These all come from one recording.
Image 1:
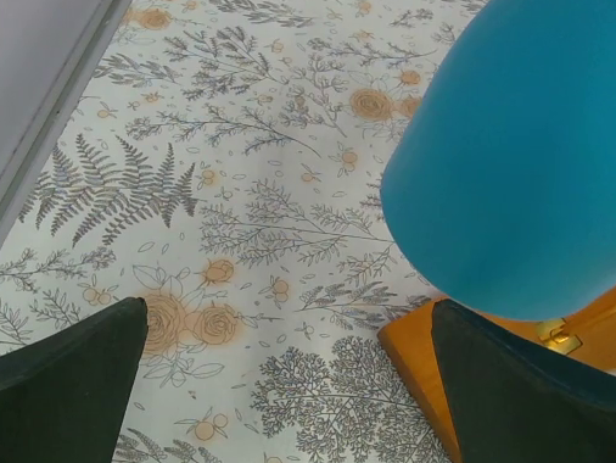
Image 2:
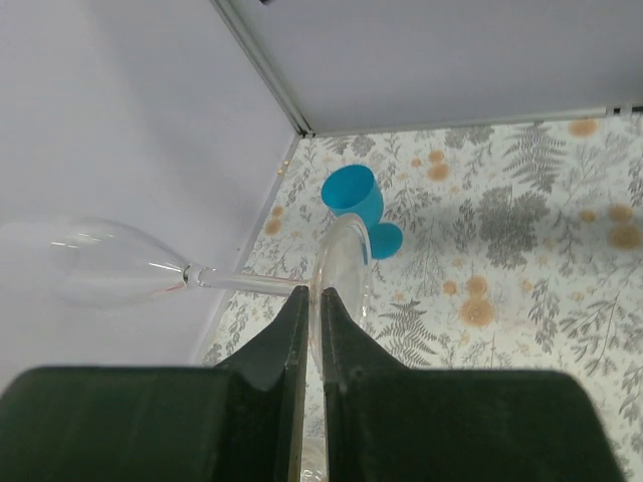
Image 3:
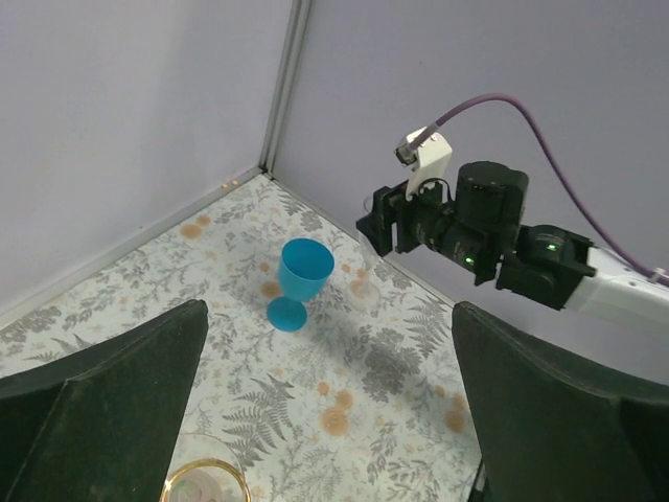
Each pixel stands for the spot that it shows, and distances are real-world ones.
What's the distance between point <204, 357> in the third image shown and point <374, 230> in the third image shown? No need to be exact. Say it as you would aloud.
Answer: fourteen inches
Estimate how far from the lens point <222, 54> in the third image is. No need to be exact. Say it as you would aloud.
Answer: twenty-seven inches
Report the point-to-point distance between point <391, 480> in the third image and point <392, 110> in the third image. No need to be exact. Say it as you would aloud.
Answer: twenty-six inches
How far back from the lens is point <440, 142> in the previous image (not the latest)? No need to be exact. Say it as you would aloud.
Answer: thirty inches
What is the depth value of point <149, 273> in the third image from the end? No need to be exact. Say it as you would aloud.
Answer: thirteen inches
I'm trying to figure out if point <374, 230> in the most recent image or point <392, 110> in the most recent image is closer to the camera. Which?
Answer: point <374, 230> in the most recent image
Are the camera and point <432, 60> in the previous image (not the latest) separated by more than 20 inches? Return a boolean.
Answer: true
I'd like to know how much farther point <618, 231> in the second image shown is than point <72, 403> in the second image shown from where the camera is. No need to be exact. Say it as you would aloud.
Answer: twenty inches
